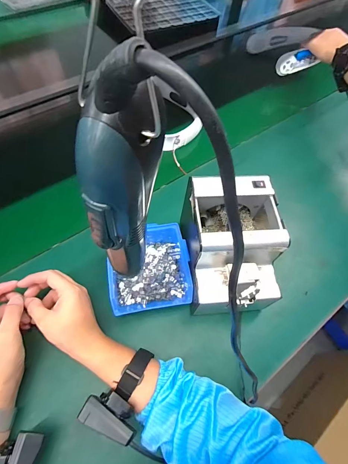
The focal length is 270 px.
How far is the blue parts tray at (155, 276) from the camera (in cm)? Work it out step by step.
Edge pixels: (148, 224), (148, 310)
Actual size ~ 14.5 cm
Apparent size = 310 - 224 = 86 px
Depth = focal length * actual size / apparent size = 270 * 14.5 / 86 = 45.5 cm
